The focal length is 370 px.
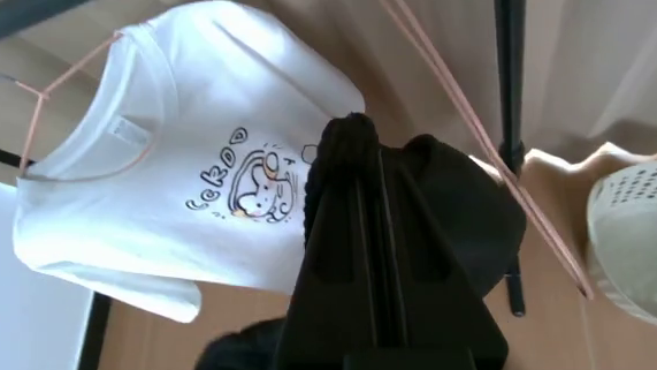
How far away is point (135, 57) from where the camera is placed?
0.421 m

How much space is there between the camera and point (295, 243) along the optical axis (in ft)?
2.973

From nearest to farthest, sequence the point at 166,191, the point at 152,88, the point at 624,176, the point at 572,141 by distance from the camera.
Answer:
the point at 152,88 → the point at 166,191 → the point at 624,176 → the point at 572,141

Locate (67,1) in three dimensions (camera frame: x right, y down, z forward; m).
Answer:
(-0.170, -0.120, 0.245)

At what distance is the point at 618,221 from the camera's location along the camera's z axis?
3.486 feet

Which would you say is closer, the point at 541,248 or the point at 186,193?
the point at 186,193

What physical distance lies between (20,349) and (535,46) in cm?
193.9

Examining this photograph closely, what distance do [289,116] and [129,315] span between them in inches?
61.29

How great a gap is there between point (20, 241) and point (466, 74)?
30.75 inches

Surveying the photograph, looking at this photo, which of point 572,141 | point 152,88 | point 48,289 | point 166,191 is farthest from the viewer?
point 48,289

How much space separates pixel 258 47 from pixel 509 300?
103.4 centimetres

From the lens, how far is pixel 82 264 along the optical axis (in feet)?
1.748

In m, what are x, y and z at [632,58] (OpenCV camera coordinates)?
(0.554, -0.231, 0.656)

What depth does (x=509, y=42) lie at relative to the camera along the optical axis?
0.900ft

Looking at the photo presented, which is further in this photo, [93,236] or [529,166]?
[529,166]

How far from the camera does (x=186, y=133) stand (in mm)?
525

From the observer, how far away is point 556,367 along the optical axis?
40.40 inches

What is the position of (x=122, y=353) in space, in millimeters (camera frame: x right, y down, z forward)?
(-903, 737, 1660)

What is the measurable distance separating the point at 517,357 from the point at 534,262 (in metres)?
0.286

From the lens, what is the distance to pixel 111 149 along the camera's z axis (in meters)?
0.466

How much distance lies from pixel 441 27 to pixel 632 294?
0.920m

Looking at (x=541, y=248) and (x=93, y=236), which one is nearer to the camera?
(x=93, y=236)

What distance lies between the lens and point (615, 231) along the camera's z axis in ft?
3.481
